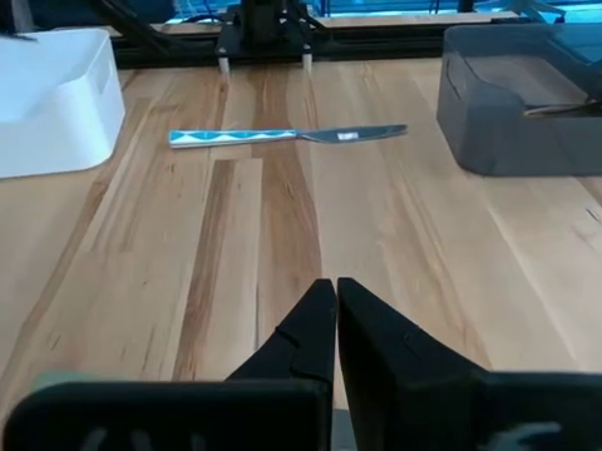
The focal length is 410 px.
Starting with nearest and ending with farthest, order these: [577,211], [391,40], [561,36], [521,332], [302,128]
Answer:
[521,332]
[577,211]
[302,128]
[561,36]
[391,40]

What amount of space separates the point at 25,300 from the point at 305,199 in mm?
208

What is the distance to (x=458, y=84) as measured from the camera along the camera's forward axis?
1.135 ft

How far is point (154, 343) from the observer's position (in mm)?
237

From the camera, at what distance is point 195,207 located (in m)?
0.325

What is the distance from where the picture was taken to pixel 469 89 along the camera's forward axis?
1.052 ft

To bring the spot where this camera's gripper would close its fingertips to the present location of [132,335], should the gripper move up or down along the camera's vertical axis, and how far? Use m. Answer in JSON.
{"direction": "down", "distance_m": 0.047}

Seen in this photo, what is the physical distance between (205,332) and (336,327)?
17.9 centimetres

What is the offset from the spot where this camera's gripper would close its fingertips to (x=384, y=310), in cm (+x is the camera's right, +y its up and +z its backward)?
(0.8, 0.1, 2.5)

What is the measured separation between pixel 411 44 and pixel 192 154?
343 mm

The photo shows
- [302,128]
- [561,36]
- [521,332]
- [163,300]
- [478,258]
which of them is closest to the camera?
[521,332]

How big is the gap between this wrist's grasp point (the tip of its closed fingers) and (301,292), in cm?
15.6

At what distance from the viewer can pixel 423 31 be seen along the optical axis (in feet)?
1.875

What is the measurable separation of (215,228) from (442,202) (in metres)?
0.179

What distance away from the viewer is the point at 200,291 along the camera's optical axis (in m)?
0.264

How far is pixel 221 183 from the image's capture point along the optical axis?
34.8 cm

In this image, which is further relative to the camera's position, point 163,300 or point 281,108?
point 281,108

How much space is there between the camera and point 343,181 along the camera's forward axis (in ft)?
1.142

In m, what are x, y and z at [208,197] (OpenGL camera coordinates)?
(-0.076, 0.023, -0.334)

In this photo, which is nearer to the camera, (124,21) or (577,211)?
(577,211)

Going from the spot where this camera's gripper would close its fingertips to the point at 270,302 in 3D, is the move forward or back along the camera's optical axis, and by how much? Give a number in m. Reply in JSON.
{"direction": "forward", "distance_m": 0.148}

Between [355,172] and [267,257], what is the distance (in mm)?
122

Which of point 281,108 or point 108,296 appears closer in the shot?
point 108,296

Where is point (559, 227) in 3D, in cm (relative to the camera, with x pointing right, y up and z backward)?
(19.2, -0.1, -30.2)

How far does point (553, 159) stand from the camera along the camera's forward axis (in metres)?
0.333

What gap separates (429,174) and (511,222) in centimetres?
7.7

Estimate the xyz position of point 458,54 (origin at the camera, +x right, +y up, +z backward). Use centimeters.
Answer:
(13.2, 14.4, -34.3)
